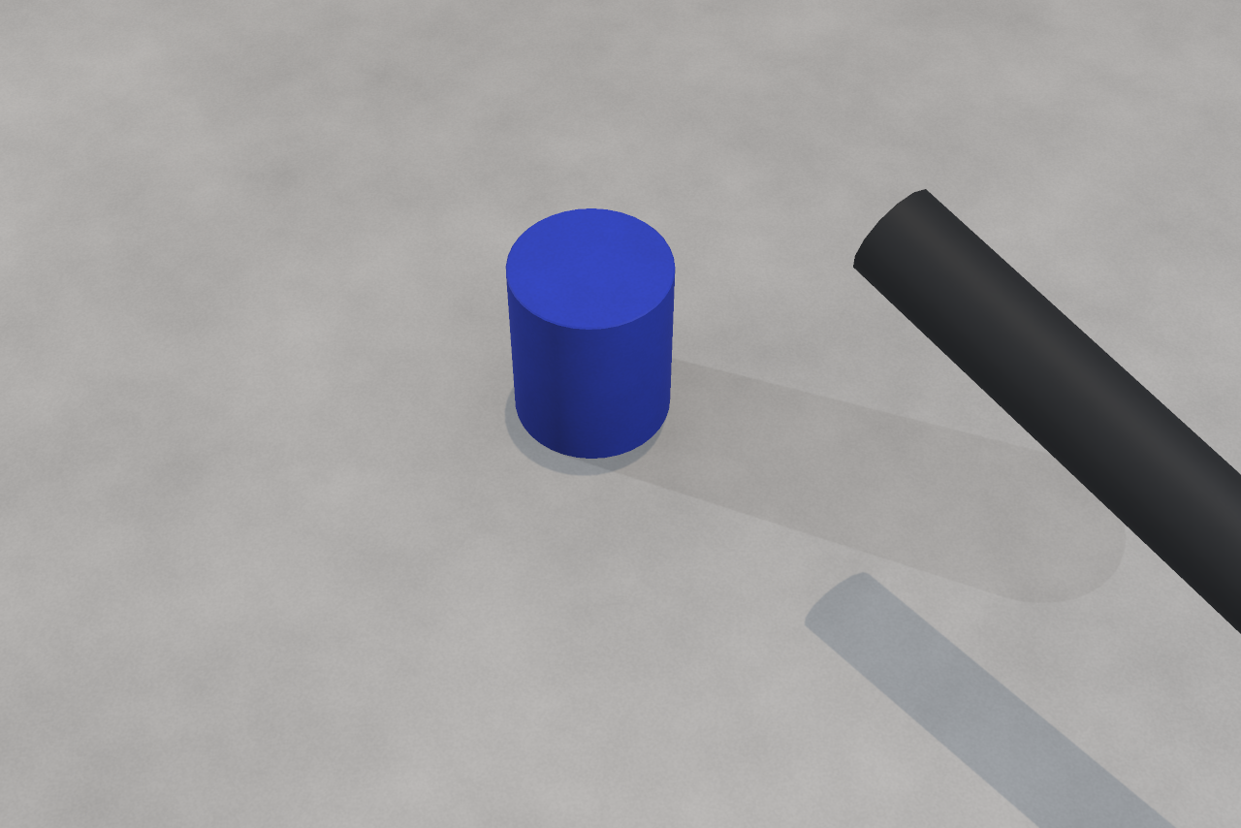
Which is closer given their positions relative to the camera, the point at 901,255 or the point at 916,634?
the point at 901,255

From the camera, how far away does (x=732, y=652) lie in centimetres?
41.6

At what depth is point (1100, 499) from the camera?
324 millimetres

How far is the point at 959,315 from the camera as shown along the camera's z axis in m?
0.33

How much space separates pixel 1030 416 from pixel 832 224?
19.6 centimetres

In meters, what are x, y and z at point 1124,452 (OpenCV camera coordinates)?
(0.094, 0.007, 0.315)

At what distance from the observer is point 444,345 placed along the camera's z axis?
0.48m

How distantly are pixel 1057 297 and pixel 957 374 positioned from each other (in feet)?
0.15

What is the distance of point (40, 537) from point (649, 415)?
0.16m

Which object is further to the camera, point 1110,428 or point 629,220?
point 629,220

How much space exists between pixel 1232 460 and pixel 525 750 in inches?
8.16

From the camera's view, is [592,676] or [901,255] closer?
[901,255]

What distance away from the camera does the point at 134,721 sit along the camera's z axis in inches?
15.88

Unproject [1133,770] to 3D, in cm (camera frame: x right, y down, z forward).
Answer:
(12.0, 8.4, 39.6)

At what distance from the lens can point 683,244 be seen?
1.664ft

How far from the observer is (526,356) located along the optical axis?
434 millimetres

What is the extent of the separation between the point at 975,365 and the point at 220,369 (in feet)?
0.76

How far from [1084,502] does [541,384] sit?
14.7cm

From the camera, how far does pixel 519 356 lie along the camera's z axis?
43.9 cm

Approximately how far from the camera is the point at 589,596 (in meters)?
0.43

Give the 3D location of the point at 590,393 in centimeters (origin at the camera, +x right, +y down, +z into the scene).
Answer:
(-0.8, -0.5, 43.3)

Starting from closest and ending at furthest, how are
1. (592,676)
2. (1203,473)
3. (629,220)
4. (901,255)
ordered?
(1203,473) → (901,255) → (592,676) → (629,220)

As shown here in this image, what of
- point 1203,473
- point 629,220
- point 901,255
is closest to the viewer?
point 1203,473
